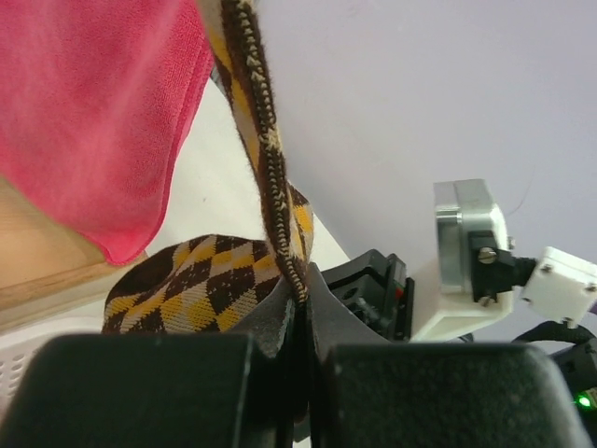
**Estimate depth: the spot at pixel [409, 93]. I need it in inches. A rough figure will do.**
23 inches

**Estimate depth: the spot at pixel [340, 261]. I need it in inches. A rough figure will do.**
25 inches

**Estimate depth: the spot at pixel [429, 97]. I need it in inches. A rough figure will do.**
22 inches

